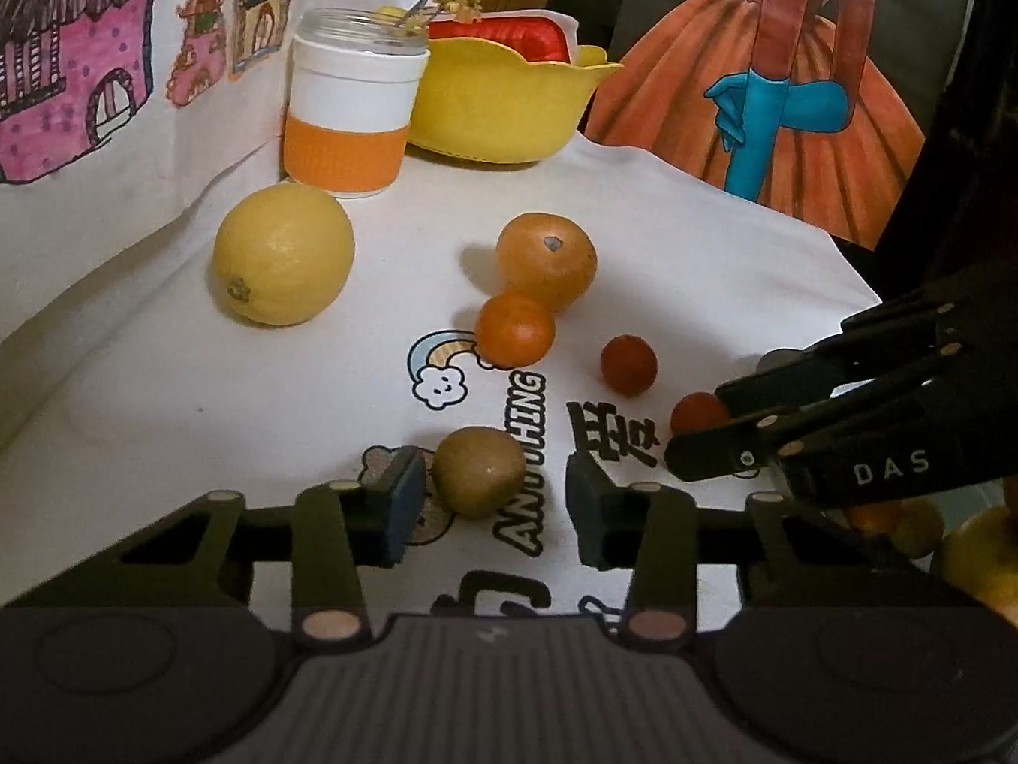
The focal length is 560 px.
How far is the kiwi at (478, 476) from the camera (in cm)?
17.0
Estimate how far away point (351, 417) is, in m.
0.187
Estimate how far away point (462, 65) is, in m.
0.336
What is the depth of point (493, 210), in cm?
35.7
